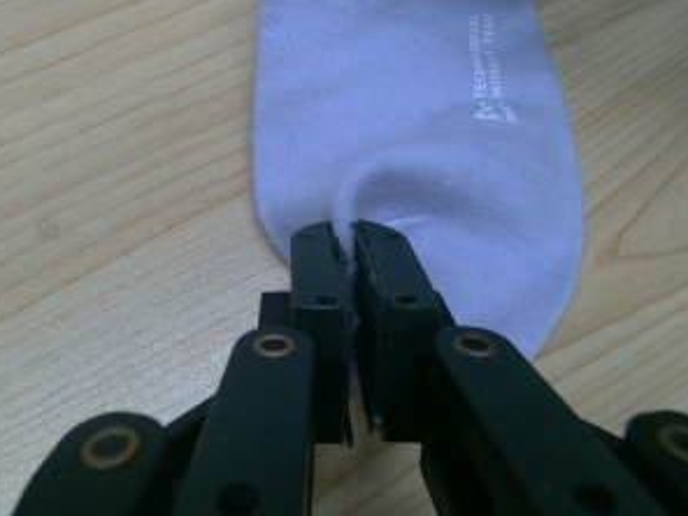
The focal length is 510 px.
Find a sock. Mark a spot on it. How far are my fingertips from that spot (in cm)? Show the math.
Where the fingertips would meet: pixel (336, 270), depth ≈ 11.4 cm
Sock: pixel (410, 131), depth ≈ 11.5 cm
Ahead = object depth − fingertip depth = 11.5 − 11.4 = 0.1 cm
Right of the fingertips ≈ 1.7 cm
Down from the fingertips ≈ -3.2 cm
Total distance = √(ahead² + right² + down²) = √(0.1² + 1.7² + (-3.2)²) = 3.6 cm
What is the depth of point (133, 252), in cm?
11.9
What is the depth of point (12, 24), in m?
0.148
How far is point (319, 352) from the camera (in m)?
0.076
